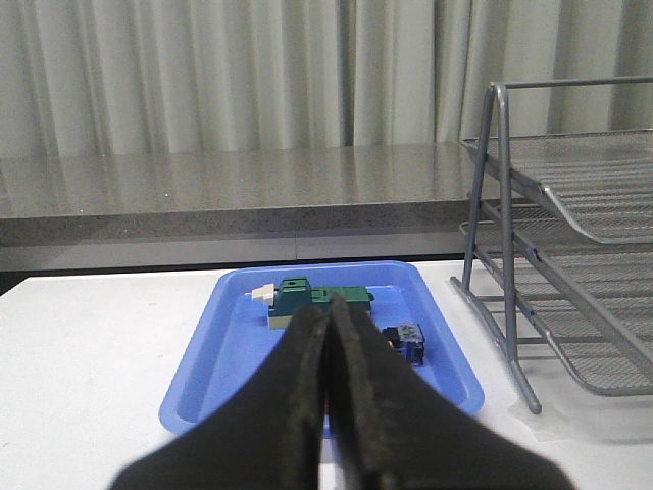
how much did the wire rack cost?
can't tell from a photo
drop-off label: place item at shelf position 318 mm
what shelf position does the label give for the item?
the label says 318 mm.
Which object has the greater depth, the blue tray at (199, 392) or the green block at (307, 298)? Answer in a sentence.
From the camera's viewpoint, the farther of the blue tray at (199, 392) and the green block at (307, 298) is the green block.
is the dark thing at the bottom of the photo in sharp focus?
no, the dark shape at the bottom is blurry.
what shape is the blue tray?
it's roughly rectangular with rounded corners.
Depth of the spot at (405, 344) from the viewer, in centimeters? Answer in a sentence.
In this image, the depth of the spot at (405, 344) is roughly 48.4 centimetres.
